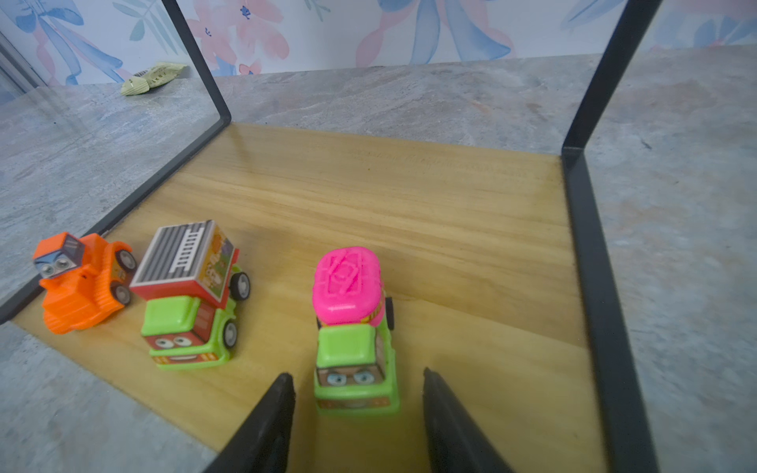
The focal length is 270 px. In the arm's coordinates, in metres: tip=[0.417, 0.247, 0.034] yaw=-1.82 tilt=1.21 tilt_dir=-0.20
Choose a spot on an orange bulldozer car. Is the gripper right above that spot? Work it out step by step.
Orange bulldozer car: pixel (83, 282)
Spot straight below the gripper: (355, 387)
Gap right in the picture ≈ -0.129 m
Gap up in the picture ≈ 0.046 m
Picture right, in the arm's axes = (cos(yaw), sin(yaw)) = (cos(-1.82), sin(-1.82)) = (-0.247, -0.969)
Picture up, in the arm's axes = (-sin(yaw), cos(yaw)) = (0.969, -0.247)
Move = gap right × picture right + gap up × picture up = -0.129 × (-0.247, -0.969) + 0.046 × (0.969, -0.247) = (0.076, 0.114) m
Goal = tip + move = (0.417, 0.247) + (0.076, 0.114) = (0.493, 0.361) m
Distance to move = √(0.076² + 0.114²) = 0.137 m
Lined up (within 0.02 m)? 0.137 ≥ 0.02, so no
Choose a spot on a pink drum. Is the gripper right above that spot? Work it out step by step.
Pink drum: pixel (347, 285)
Spot straight below the gripper: (355, 387)
Gap right in the picture ≈ 0.000 m
Gap up in the picture ≈ 0.024 m
Picture right, in the arm's axes = (cos(yaw), sin(yaw)) = (cos(-1.82), sin(-1.82)) = (-0.247, -0.969)
Picture up, in the arm's axes = (-sin(yaw), cos(yaw)) = (0.969, -0.247)
Move = gap right × picture right + gap up × picture up = 0.000 × (-0.247, -0.969) + 0.024 × (0.969, -0.247) = (0.023, -0.006) m
Goal = tip + move = (0.417, 0.247) + (0.023, -0.006) = (0.440, 0.241) m
Distance to move = √(0.023² + (-0.006)²) = 0.024 m
Lined up (within 0.02 m)? 0.024 ≥ 0.02, so no
